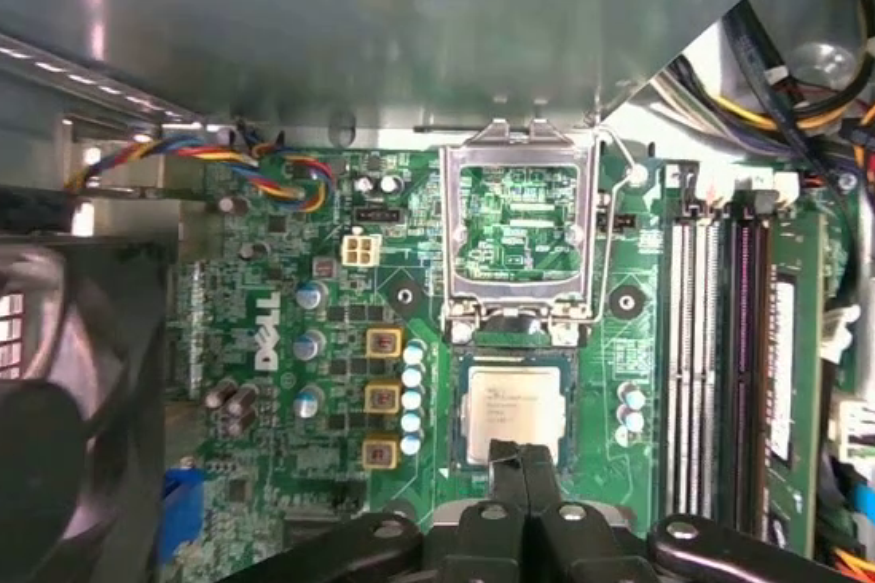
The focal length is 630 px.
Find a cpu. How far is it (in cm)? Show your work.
Pixel: (515, 413)
Edges: (466, 414), (565, 414)
Span in the image = 565 - 466 = 99 px
Real span ≈ 3.3 cm
Distance from the camera = focal length × real span / span in the image = 630 × 3.3 / 99 = 21.0 cm
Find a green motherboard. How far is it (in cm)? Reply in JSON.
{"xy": [636, 348], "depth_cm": 21.5}
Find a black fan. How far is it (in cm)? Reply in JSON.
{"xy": [54, 437], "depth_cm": 12.2}
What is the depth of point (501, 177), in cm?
21.6
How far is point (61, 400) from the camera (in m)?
0.124
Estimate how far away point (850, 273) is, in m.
0.205
